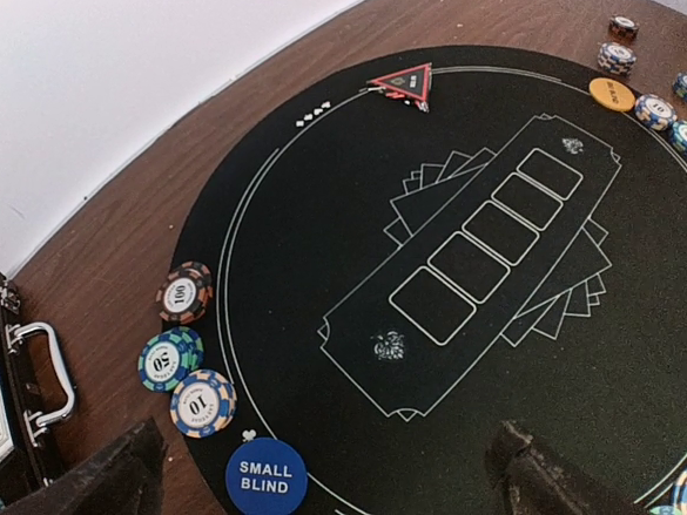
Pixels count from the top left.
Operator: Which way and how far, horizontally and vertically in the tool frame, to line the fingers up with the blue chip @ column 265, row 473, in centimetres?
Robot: 3.3 centimeters to the left, 10.9 centimeters down.
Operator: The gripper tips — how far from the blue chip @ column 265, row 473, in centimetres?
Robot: Around 12.9 centimeters.
